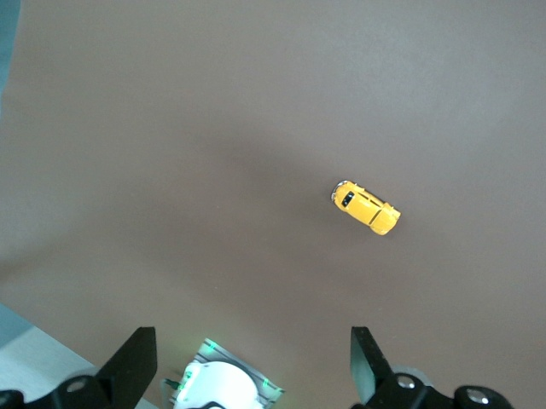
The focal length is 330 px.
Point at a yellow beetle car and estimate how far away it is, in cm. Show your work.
Position in the image: (351, 198)
Edge pixels: (335, 187), (393, 225)
Span in pixels = √((393 - 335)² + (225 - 187)²) = 69 px
Physical span ≈ 10.8 cm
Depth = focal length × physical span / span in pixels = 330 × 10.8 / 69 = 51.7 cm
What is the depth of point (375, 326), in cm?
58.8
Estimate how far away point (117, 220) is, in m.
0.651
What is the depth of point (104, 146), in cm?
61.1
